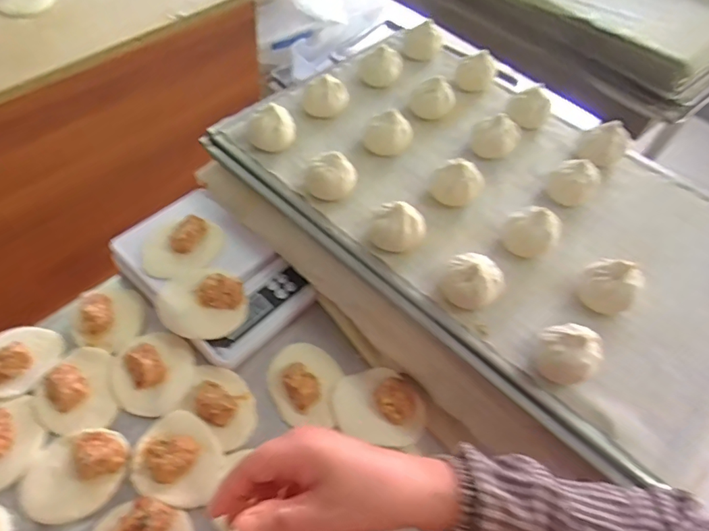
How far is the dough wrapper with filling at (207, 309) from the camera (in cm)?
52.4
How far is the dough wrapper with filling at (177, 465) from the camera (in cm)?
45.5
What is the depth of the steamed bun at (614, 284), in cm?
46.1
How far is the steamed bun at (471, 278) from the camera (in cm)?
45.9
